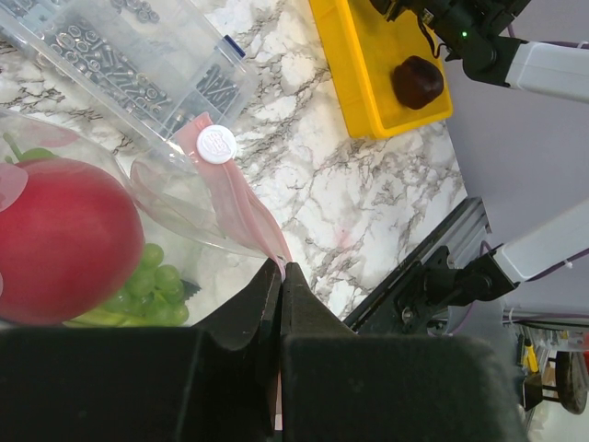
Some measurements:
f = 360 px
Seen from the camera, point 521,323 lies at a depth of 88.4 cm.
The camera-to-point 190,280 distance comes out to 35.3 cm.
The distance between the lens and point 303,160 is 47.1 cm.
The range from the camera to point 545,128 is 67.9 cm.
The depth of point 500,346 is 82.9 cm.
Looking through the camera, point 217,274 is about 37.4 cm away.
